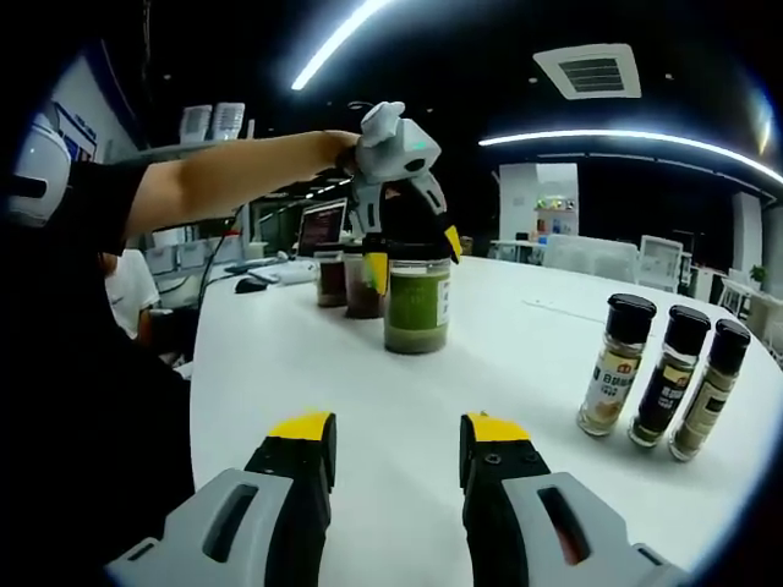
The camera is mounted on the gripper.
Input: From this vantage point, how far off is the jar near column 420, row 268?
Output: Close to 28.6 centimeters.
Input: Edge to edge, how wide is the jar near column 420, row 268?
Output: Maybe 7.3 centimeters.
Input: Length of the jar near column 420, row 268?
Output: I'd say 12.6 centimeters.
